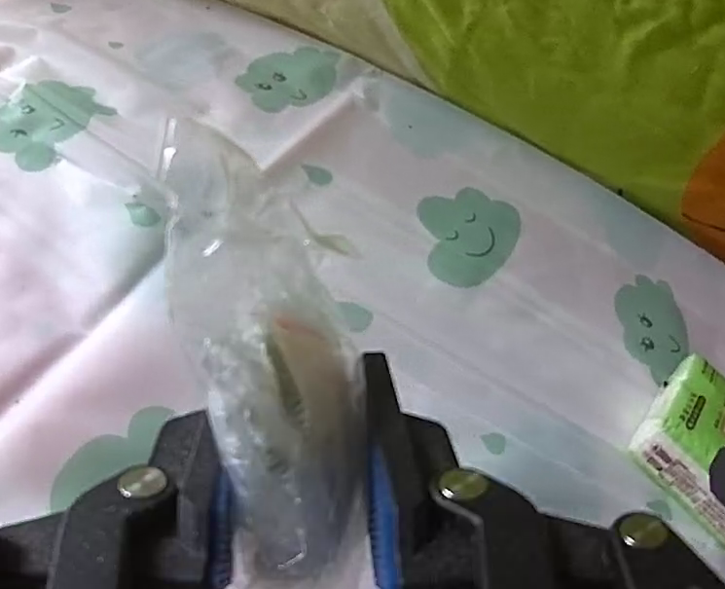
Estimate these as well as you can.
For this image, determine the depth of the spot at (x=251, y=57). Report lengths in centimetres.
29cm
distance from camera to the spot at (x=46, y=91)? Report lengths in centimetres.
22cm
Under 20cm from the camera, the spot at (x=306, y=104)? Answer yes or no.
No
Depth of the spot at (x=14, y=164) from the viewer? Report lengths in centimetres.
19cm
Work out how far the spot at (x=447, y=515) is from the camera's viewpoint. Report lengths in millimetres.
81mm
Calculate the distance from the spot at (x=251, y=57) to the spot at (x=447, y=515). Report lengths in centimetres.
27cm
